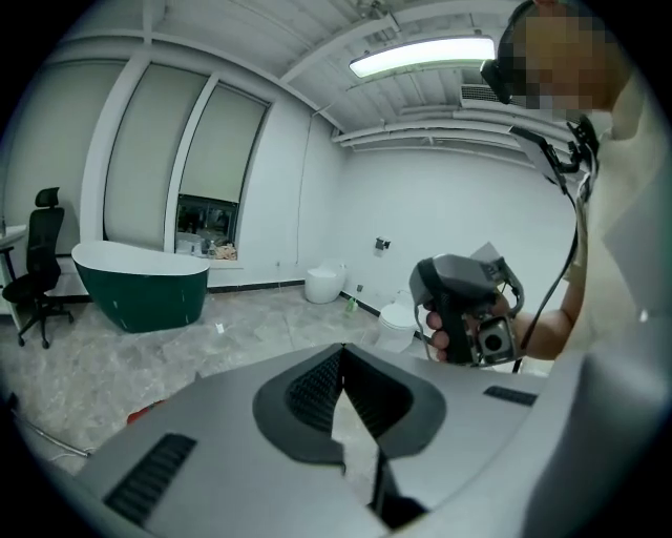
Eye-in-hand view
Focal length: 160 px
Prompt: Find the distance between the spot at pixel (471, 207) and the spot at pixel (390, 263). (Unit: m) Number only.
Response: 1.24

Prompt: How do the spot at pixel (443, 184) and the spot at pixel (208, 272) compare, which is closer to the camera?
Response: spot at pixel (208, 272)

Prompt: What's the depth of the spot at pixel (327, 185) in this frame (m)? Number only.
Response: 2.41

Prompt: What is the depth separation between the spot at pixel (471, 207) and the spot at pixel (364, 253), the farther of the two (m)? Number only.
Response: 0.89

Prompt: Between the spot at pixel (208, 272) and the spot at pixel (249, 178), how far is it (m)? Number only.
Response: 1.21

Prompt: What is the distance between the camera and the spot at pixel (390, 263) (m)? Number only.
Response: 2.11

